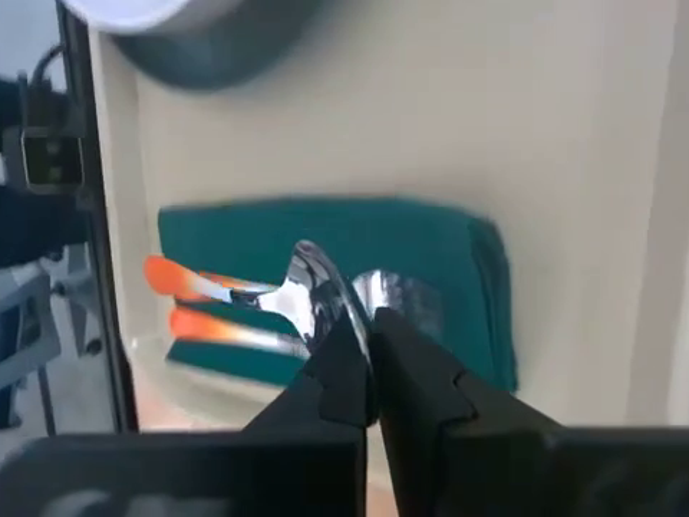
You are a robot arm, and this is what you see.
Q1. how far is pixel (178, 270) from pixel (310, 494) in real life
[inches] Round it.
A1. 12 inches.

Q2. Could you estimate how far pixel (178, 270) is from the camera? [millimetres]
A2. 329 millimetres.

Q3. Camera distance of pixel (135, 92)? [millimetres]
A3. 322 millimetres.

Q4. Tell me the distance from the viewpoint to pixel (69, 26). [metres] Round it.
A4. 0.34 metres.

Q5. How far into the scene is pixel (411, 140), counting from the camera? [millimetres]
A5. 245 millimetres.

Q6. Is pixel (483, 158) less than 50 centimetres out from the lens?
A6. Yes.

